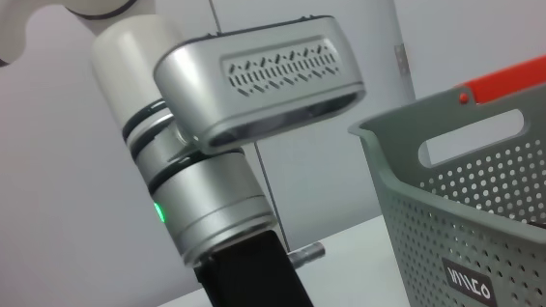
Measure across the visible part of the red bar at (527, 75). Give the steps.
Actual span ≈ 2.4 cm
Endpoints: (524, 62), (531, 86)
Span in the image = √((531 - 524)² + (86 - 62)²) = 25 px
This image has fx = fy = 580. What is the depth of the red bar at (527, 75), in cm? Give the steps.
Depth = focal length × actual span / span in the image = 580 × 2.4 / 25 = 55.7 cm
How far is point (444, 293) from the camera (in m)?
0.424
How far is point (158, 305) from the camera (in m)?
0.866
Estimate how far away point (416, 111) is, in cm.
53.4
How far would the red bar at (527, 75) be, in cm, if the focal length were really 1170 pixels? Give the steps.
Depth = focal length × actual span / span in the image = 1170 × 2.4 / 25 = 112.3 cm
